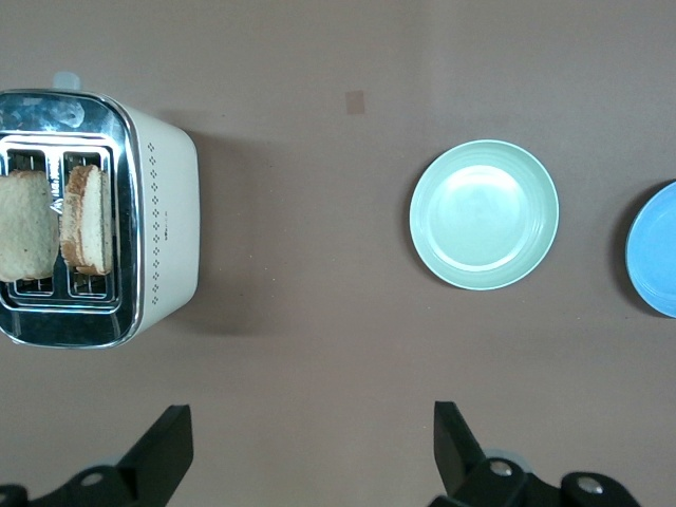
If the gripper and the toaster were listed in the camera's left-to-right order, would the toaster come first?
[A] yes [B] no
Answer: [A]
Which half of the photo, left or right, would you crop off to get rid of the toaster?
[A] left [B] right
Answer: [A]
